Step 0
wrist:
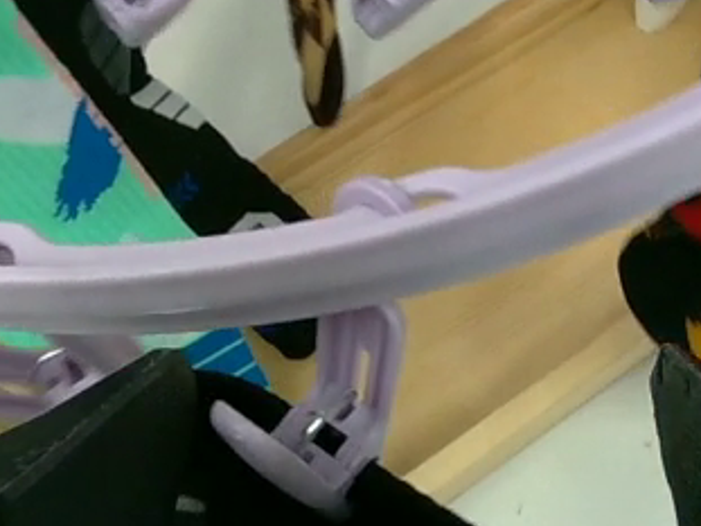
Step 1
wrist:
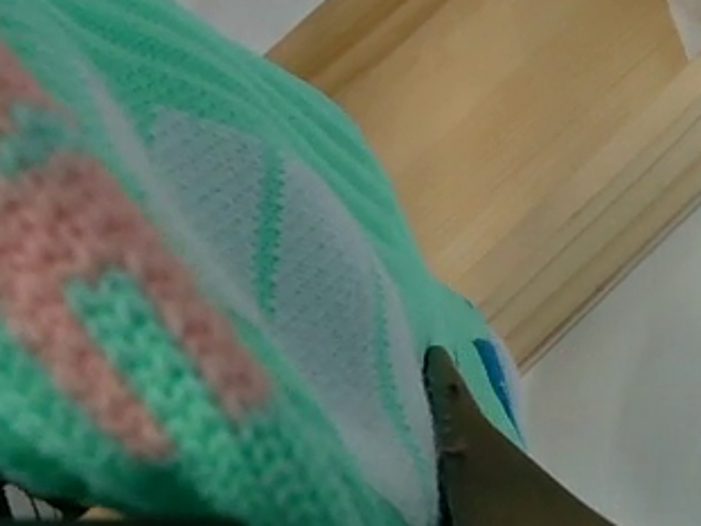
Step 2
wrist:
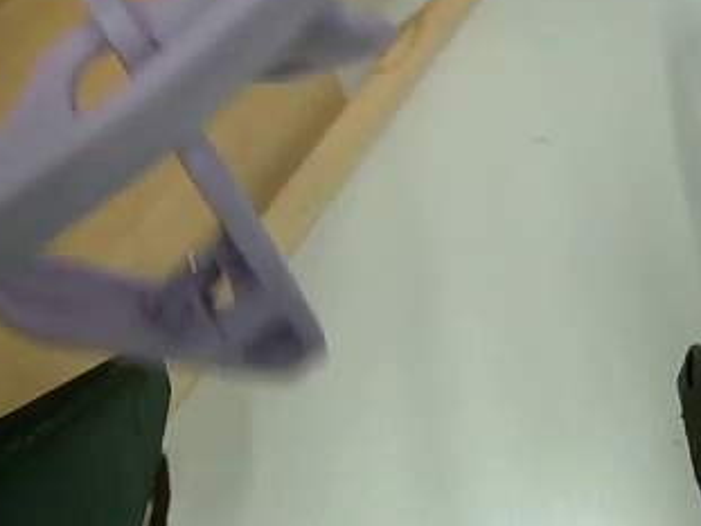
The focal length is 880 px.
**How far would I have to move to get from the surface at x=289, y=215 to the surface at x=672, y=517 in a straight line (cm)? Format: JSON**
{"result_cm": 26.8}

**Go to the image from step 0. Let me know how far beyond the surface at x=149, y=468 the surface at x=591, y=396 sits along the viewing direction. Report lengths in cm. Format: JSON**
{"result_cm": 36.5}

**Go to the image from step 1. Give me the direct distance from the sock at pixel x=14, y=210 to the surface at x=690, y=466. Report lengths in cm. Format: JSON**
{"result_cm": 29.3}

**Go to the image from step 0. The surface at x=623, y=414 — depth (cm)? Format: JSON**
{"result_cm": 50.5}

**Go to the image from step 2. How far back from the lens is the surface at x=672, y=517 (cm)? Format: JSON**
{"result_cm": 47.7}

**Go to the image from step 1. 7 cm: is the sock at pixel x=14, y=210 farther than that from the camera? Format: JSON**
{"result": false}

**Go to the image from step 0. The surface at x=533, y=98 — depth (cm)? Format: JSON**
{"result_cm": 59.8}

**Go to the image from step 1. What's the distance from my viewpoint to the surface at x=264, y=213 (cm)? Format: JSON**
{"result_cm": 9.5}

